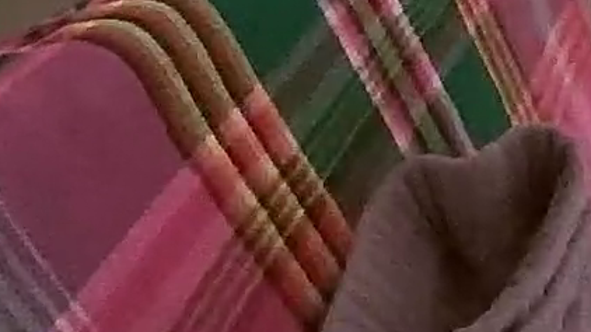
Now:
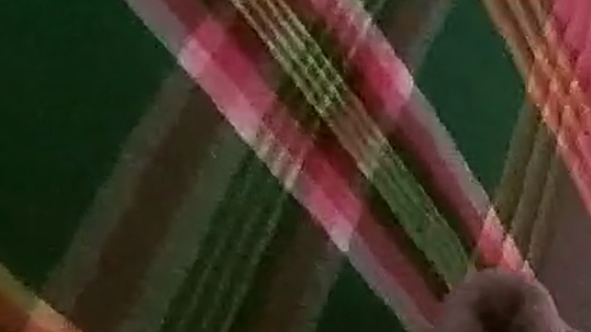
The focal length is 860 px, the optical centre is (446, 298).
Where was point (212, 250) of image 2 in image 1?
[332, 112]
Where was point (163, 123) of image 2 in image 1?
[313, 41]
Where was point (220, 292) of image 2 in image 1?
[336, 134]
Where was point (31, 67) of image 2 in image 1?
out of view
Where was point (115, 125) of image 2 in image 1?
[292, 30]
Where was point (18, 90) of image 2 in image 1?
out of view
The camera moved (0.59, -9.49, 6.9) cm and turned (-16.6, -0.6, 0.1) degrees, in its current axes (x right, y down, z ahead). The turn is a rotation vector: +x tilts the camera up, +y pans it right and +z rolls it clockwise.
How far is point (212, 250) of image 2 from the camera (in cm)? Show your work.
In image 1: (332, 112)
Lens distortion: too large to triangulate
Depth by eye ≈ 11.4 cm
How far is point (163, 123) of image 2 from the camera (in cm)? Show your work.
In image 1: (313, 41)
Lens distortion: too large to triangulate
Depth by eye ≈ 10.6 cm
